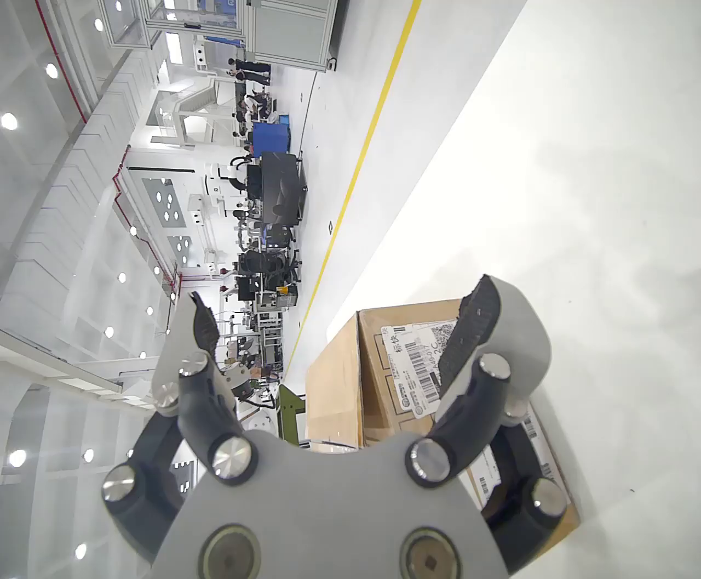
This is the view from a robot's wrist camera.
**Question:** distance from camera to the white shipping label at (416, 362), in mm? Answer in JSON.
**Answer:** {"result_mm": 246}

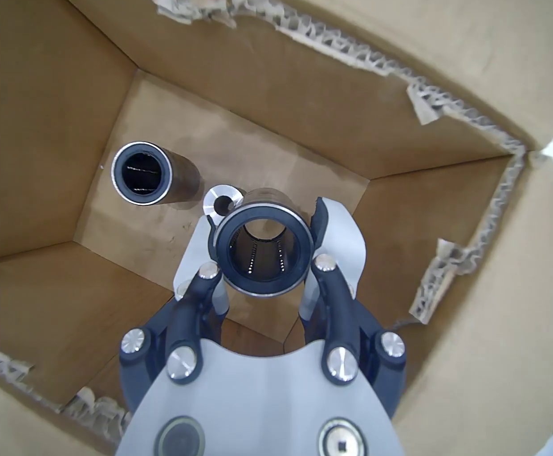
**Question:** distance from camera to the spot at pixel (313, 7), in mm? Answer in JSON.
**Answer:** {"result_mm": 72}

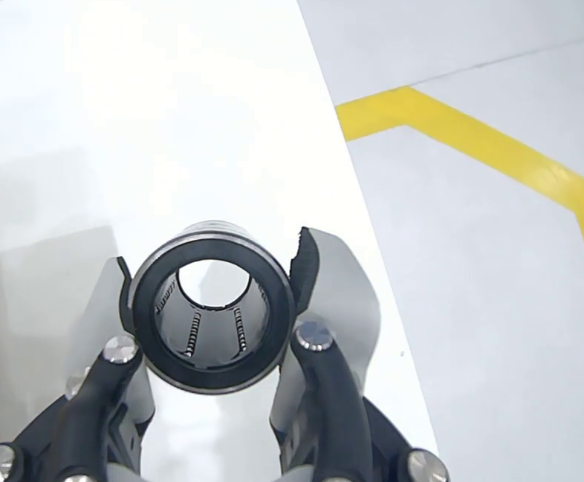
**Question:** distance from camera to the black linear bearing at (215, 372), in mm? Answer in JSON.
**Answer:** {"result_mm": 99}

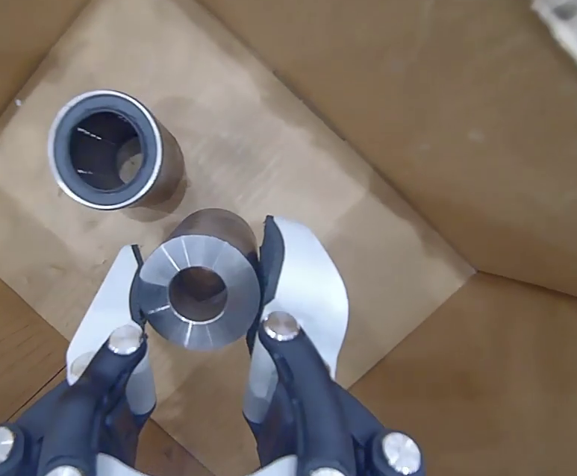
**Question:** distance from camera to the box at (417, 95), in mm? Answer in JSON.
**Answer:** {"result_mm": 137}

